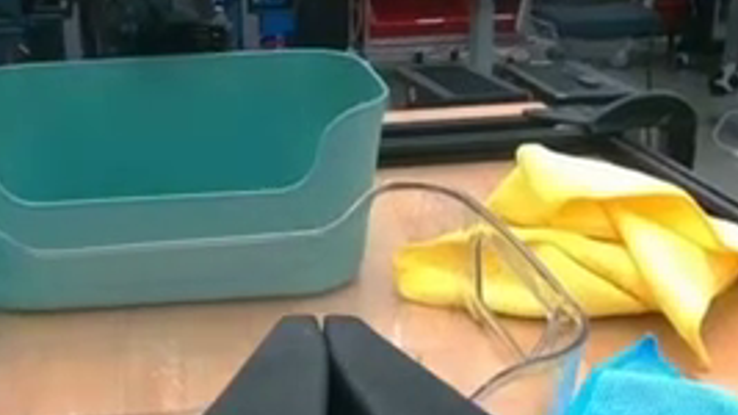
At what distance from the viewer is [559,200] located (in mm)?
516

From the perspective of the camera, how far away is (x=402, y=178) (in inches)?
29.29

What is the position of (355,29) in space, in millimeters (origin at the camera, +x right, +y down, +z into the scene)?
(-71, -746, 3780)

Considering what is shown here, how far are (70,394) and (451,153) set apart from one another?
432 millimetres

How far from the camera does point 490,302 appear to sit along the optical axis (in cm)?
51.7

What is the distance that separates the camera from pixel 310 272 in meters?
0.52

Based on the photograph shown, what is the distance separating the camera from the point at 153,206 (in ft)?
1.57

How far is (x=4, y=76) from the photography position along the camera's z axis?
0.59 m

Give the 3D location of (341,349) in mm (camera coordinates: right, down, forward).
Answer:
(-3, 15, 94)

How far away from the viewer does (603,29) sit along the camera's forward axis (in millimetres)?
3777

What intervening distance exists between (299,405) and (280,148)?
1.858ft

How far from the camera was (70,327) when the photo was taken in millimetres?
493

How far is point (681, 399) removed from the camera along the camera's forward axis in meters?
0.38

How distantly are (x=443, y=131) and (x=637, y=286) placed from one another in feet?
1.10

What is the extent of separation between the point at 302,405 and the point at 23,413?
37.9 centimetres

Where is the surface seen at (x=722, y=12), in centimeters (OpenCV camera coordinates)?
(147.0, -82.5, 401.8)

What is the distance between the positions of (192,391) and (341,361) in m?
0.36

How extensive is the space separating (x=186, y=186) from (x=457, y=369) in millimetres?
269
